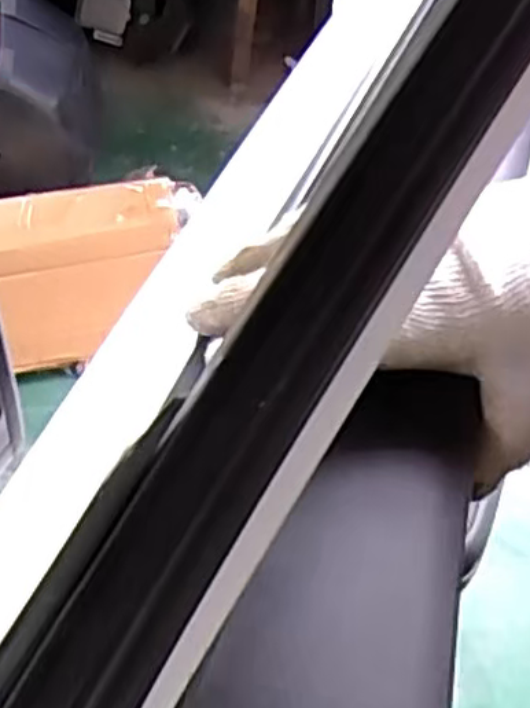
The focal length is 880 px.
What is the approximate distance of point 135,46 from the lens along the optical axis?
78.91 inches

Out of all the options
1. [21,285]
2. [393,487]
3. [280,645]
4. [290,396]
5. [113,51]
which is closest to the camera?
[290,396]

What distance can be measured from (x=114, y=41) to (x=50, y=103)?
19.08 inches

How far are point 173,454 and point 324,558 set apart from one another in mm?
163

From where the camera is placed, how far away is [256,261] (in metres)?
0.394

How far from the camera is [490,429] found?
37.9 centimetres

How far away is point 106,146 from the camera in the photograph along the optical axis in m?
1.813

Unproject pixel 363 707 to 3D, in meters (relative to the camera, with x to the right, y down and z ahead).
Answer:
(0.032, 0.116, 0.314)

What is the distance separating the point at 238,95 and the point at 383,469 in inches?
69.02

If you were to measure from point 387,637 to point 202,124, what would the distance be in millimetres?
1709

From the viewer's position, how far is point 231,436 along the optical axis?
0.201m

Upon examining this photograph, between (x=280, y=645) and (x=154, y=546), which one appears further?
(x=280, y=645)

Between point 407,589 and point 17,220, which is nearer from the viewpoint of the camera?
point 407,589

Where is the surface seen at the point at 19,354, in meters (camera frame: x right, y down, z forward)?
(-0.416, 0.000, 1.483)

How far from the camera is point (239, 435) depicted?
0.661 feet

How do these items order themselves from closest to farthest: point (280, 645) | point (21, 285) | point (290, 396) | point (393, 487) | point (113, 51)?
point (290, 396) < point (280, 645) < point (393, 487) < point (21, 285) < point (113, 51)

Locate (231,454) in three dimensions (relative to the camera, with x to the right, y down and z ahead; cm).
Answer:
(-0.8, 2.2, 20.3)

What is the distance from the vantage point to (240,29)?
1.969m

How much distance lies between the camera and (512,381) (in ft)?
1.184

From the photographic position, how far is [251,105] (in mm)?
2014

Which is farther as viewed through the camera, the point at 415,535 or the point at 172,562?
the point at 415,535

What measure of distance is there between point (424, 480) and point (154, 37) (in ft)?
6.143

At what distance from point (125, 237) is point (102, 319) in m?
0.150
